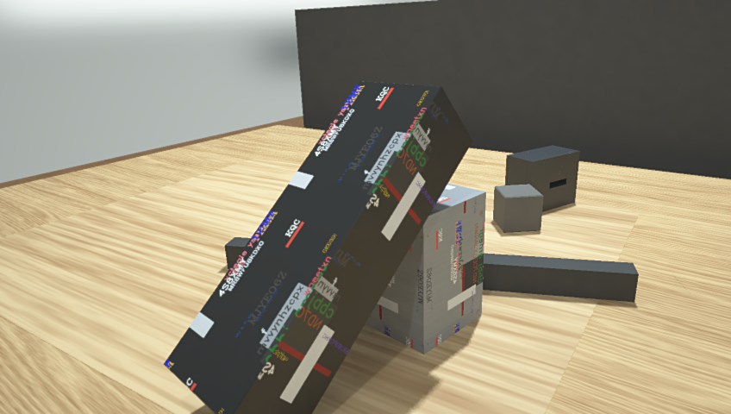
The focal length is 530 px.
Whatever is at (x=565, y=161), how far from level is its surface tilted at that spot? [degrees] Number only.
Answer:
90
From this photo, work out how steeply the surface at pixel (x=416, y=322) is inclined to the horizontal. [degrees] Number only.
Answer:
90
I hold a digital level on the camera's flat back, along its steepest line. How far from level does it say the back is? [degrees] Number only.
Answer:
71
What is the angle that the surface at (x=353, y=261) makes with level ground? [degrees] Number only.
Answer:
90
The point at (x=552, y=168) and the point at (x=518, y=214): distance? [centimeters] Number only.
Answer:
7.0
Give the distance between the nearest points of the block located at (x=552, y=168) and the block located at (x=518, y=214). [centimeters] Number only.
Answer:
0.5
